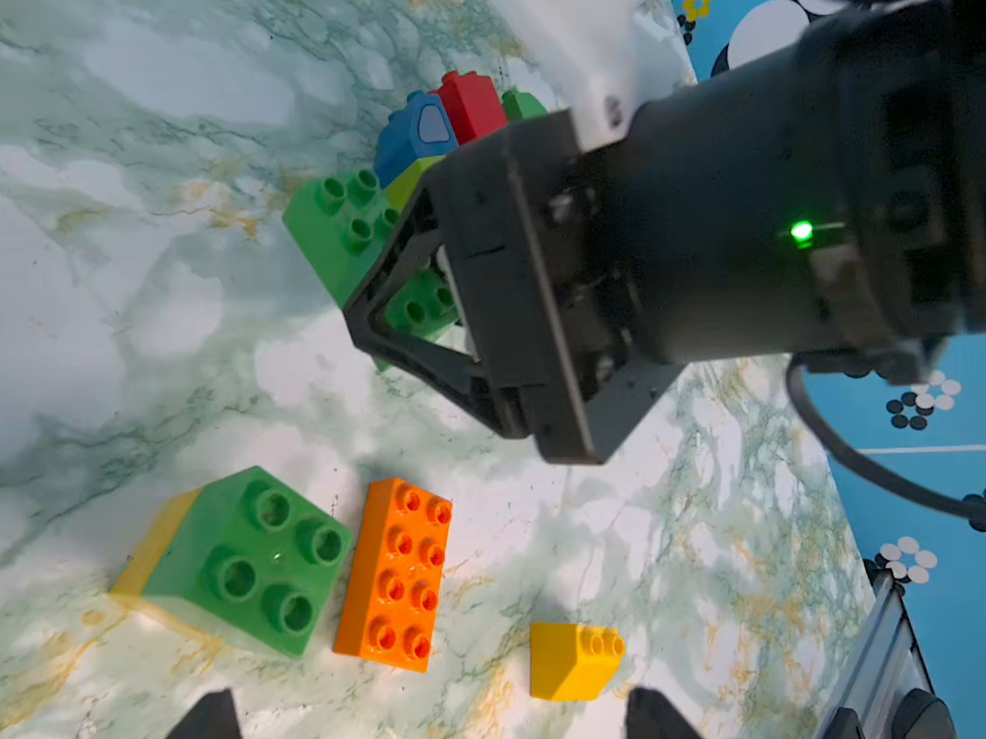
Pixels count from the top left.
### Asked which side of the blue brick located at (419, 135) the green square brick located at (255, 554) is on, which answer would be the truth, right or left?
left

### A robot reported the blue brick located at (419, 135) as the more distant object compared with the green square brick located at (255, 554). Was that report accurate?
yes

### Suppose the blue brick located at (419, 135) is dragged straight away from the green square brick located at (255, 554). Which way does it move in the camera's view, left or right?
right

